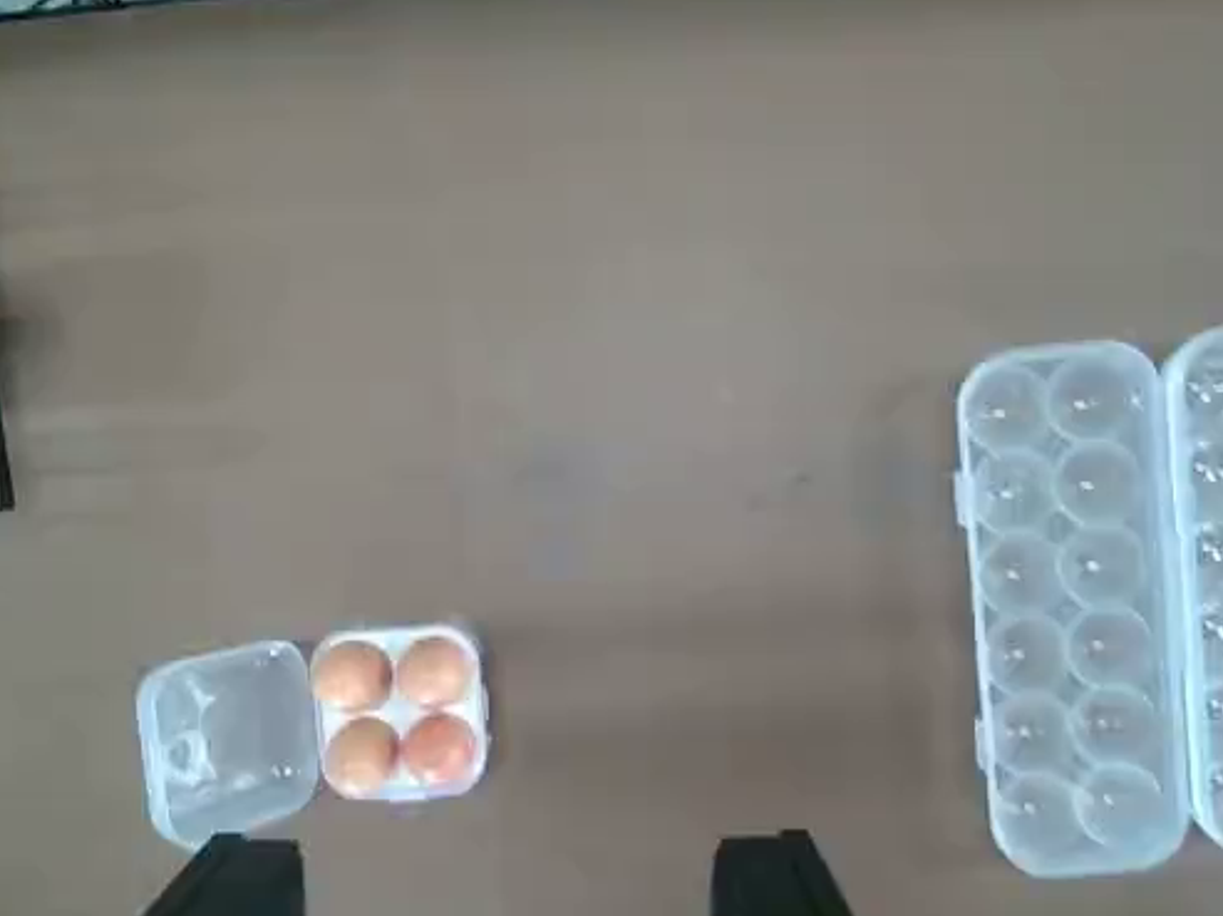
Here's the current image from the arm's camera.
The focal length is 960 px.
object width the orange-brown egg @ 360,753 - 4.6 cm
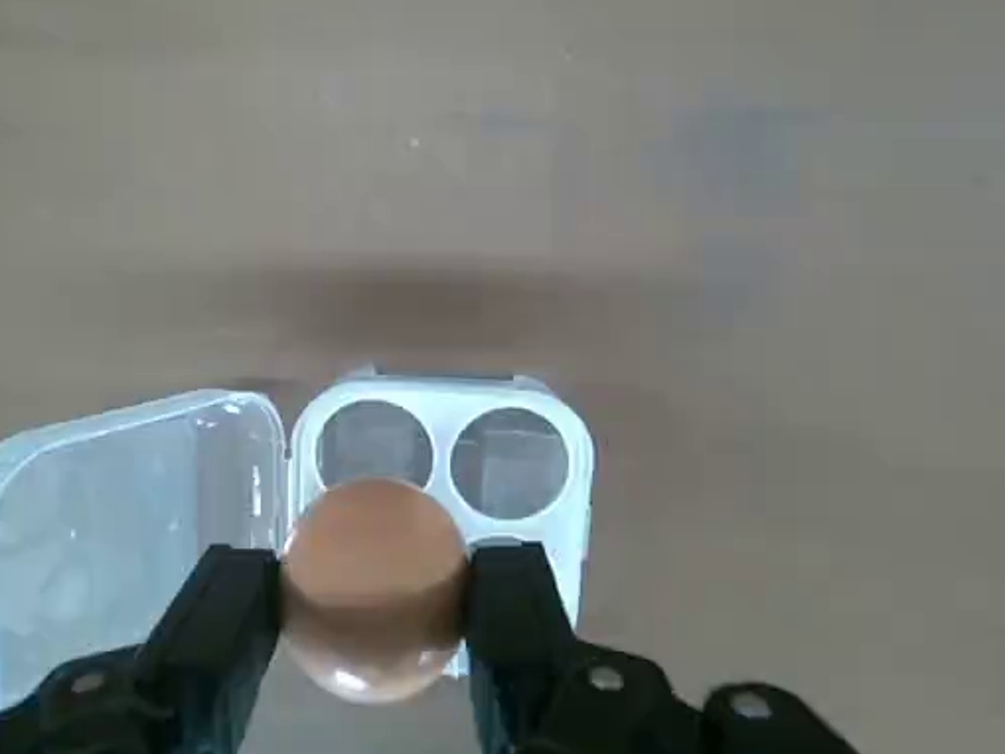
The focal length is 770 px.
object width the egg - 3.0 cm
